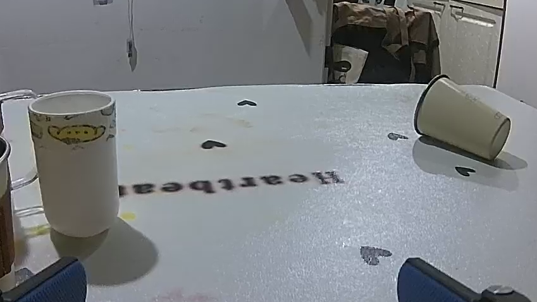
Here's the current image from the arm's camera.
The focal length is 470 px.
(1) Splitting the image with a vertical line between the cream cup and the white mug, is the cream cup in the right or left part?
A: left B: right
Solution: B
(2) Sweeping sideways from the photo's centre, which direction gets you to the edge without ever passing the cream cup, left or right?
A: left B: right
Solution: A
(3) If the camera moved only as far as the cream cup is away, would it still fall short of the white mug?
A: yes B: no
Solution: B
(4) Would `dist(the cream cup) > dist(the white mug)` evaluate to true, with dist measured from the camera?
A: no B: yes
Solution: B
